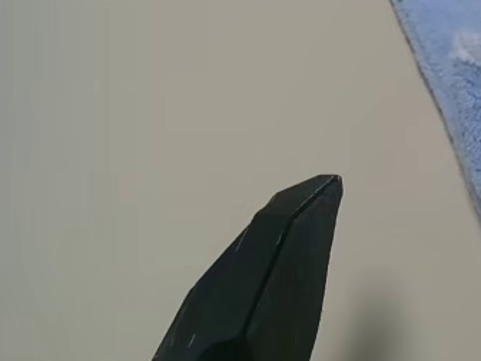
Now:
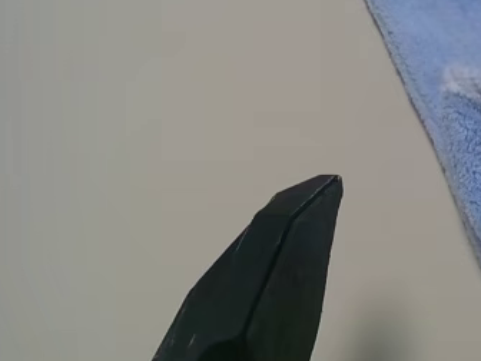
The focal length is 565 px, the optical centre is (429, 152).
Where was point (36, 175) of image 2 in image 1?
[45, 136]
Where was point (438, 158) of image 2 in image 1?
[446, 127]
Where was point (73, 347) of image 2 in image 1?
[83, 305]
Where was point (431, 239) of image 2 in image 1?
[437, 208]
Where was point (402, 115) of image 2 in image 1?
[411, 84]
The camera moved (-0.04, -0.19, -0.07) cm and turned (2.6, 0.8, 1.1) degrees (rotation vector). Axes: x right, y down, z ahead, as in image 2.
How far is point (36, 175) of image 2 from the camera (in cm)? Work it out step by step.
Same point in image 1: (45, 136)
Lens distortion: too large to triangulate
Estimated depth: about 16.6 cm
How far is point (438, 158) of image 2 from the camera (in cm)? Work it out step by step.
Same point in image 1: (446, 127)
Lens distortion: small
Without the rotation = (446, 127) rotated by (-2.6, -0.8, -1.1) degrees = (438, 152)
Parallax in y = 152 - 158 = -6 px, too small to triangulate
Estimated depth: about 19.3 cm
